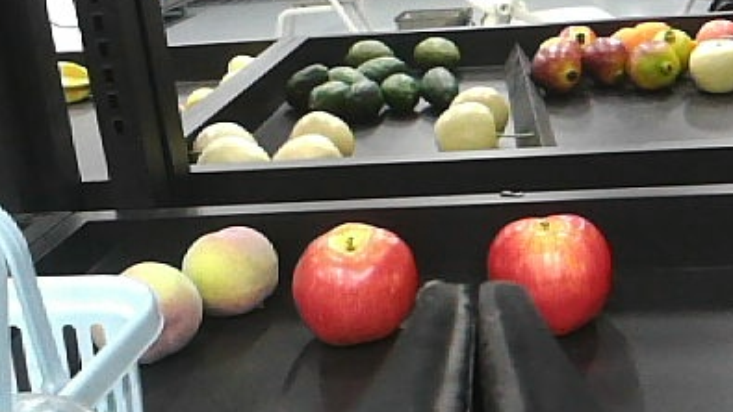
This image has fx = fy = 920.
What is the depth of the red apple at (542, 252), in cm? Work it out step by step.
Physical size ≈ 9.5 cm
Opposite edges: (509, 224), (603, 303)
Apparent size = √((603 − 509)² + (303 − 224)²) = 123 px
Distance = focal length × physical size / apparent size = 920 × 9.5 / 123 = 71.1 cm
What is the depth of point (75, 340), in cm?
53.7
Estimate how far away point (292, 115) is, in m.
1.38
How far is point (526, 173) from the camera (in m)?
0.92
